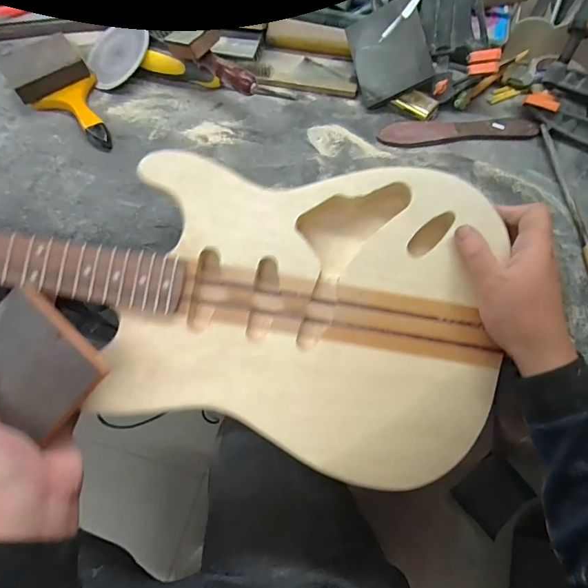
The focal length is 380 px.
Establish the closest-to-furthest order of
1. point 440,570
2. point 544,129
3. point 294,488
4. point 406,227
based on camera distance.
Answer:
point 406,227
point 294,488
point 544,129
point 440,570

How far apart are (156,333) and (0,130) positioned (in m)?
0.423

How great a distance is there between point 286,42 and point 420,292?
48.9 centimetres

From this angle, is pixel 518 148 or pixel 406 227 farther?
pixel 518 148

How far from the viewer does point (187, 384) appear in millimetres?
386

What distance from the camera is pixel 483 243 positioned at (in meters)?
0.358

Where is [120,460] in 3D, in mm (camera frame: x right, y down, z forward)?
(-531, 512, 1175)

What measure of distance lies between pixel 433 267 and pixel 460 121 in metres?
0.294

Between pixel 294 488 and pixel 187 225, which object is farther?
pixel 294 488

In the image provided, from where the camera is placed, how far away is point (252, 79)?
521 mm

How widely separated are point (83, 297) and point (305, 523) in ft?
1.198

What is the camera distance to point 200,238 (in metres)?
0.397

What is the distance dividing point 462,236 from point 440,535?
110.6 centimetres

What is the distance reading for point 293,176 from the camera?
0.518m

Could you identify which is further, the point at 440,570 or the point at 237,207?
the point at 440,570

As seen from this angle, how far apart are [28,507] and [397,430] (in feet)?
1.045

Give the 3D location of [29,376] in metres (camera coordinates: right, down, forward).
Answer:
(-0.240, 0.075, 0.352)

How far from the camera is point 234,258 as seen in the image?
393mm

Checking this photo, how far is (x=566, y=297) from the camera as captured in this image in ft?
1.411

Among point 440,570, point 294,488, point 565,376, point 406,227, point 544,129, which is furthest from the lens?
point 440,570

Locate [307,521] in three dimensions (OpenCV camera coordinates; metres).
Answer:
(0.017, 0.281, 0.463)

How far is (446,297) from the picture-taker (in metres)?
0.375

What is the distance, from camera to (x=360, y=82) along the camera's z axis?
1.858ft
